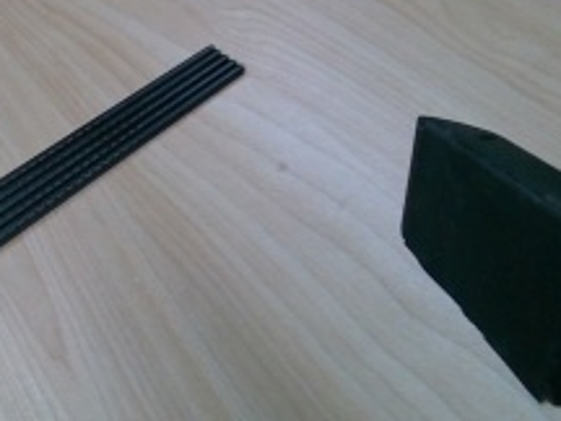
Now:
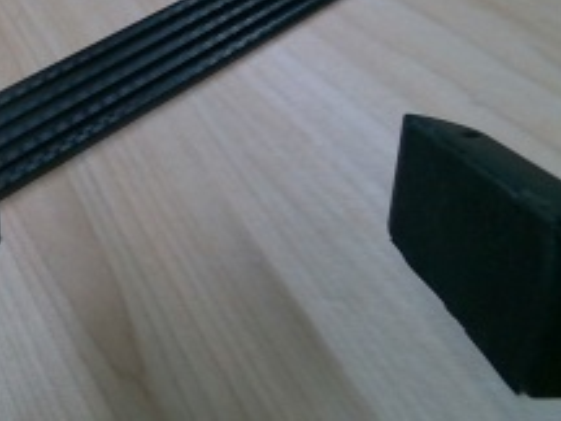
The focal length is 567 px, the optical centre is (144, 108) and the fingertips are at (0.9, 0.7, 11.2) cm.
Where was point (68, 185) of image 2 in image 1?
[24, 247]
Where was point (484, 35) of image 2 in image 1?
[290, 121]
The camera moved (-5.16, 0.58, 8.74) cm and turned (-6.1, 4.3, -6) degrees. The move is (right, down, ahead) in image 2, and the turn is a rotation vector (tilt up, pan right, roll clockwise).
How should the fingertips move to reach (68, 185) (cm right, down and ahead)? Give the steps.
In image 1: (24, 247)
Lens distortion: small
Without the rotation = (24, 247) rotated by (6.1, -4.3, 6) degrees = (-29, 171)
Disparity in x = -29 - 68 = -97 px
Pixels from centre = -29 - 144 = -173 px
Depth = (focal length · move right - pixels from centre · move ahead) / disparity = (567 · (-5.16) - (-173) · 8.74) / (-97) = (-2925.72 - (-1512.02)) / (-97) = -1413.7 / (-97) = 14.6 cm
Right of the camera = (x - centre x) · depth / focal length = (68 - 144) · 14.6 / 567 = -2.0 cm
Down from the camera = (y - centre y) · depth / focal length = (185 - 108) · 14.6 / 567 = 2.0 cm
From the fingertips = (right, down, depth) - fingertips = (-2.0, 2.0, 14.6) - (0.9, 0.7, 11.2) = (-2.9, 1.3, 3.4) cm
Is that point where the fingertips would close? no
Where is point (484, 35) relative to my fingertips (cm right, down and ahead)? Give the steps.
In image 1: (290, 121)
Lens distortion: small
Without the rotation = (290, 121) rotated by (6.1, -4.3, 6) degrees = (247, 74)
Disparity in x = 247 - 484 = -237 px
Pixels from centre = 247 - 144 = 103 px
Depth = (focal length · move right - pixels from centre · move ahead) / disparity = (567 · (-5.16) - 103 · 8.74) / (-237) = (-2925.72 - 900.22) / (-237) = -3825.94 / (-237) = 16.1 cm
Right of the camera = (x - centre x) · depth / focal length = (484 - 144) · 16.1 / 567 = 9.7 cm
Down from the camera = (y - centre y) · depth / focal length = (35 - 108) · 16.1 / 567 = -2.1 cm
From the fingertips = (right, down, depth) - fingertips = (9.7, -2.1, 16.1) - (0.9, 0.7, 11.2) = (8.8, -2.8, 4.9) cm
Is that point where the fingertips would close? no
